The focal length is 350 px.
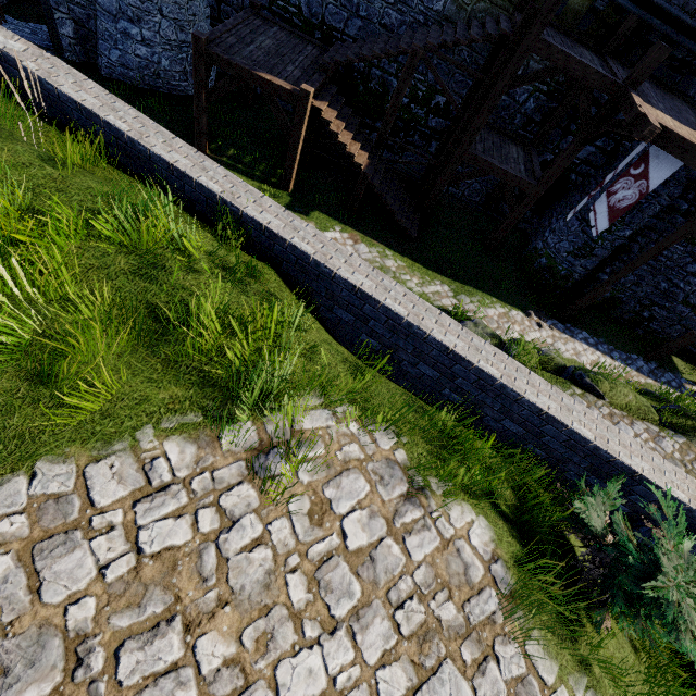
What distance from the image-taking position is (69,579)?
2.31 meters

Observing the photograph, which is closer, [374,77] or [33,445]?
[33,445]

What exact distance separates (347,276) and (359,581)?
11.1 feet

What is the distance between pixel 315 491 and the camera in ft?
10.2

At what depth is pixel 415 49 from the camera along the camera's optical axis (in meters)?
9.83

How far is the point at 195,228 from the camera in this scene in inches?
174

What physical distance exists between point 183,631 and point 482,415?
440cm

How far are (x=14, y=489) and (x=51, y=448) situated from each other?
0.32m

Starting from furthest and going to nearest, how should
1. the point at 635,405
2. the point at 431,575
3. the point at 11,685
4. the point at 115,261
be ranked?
the point at 635,405 > the point at 115,261 > the point at 431,575 > the point at 11,685

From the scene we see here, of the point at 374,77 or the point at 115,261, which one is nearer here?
the point at 115,261

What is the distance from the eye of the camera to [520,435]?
5.20m

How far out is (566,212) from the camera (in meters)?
14.2

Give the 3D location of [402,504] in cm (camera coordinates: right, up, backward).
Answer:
(52, -149, -332)

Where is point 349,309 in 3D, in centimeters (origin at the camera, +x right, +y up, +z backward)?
(2, 56, -502)

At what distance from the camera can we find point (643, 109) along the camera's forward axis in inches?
332

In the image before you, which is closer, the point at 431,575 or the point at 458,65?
the point at 431,575

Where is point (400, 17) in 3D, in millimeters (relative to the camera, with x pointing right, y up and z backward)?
(1800, 11263, -11875)

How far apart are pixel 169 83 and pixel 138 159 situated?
10.6 metres

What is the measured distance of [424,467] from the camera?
3768 millimetres

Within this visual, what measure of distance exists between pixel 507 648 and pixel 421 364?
3.18m

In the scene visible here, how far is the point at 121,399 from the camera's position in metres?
2.96

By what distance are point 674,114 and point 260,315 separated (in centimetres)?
1315

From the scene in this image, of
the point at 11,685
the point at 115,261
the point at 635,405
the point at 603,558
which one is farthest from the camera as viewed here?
the point at 635,405
